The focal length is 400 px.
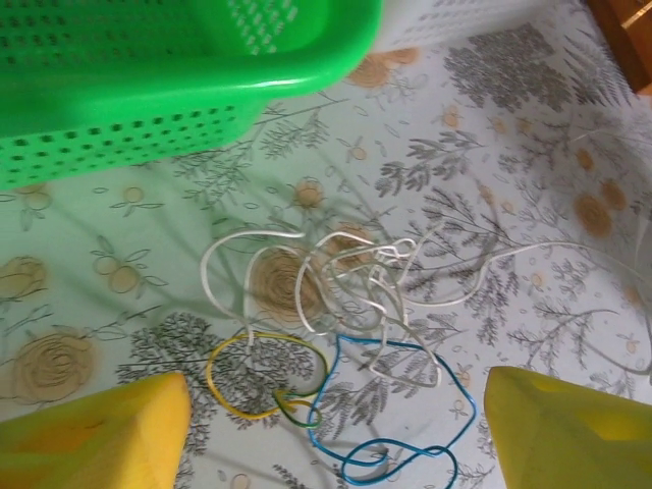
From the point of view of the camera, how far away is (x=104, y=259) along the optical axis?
17.7 cm

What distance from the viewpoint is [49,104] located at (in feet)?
0.313

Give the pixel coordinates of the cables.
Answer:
(336,306)

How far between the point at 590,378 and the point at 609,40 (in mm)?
377

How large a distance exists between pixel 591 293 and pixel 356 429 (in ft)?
0.676

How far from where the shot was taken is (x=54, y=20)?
20.3cm

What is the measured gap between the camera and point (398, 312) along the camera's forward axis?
0.222m

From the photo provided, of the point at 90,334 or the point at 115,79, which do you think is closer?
the point at 115,79

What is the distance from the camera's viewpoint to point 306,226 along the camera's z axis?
220 mm

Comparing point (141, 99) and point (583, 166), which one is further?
point (583, 166)

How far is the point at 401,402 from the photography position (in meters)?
0.205

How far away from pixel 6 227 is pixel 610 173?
0.427 meters

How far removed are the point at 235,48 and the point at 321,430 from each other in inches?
8.30

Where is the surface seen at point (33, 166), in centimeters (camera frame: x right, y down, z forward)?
(-11.2, -3.0, 14.8)

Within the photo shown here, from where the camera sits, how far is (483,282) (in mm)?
251

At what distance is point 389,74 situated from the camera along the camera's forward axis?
28.5 centimetres

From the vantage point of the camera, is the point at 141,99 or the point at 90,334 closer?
the point at 141,99

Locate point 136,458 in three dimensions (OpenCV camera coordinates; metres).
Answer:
(-0.035, 0.039, 0.071)
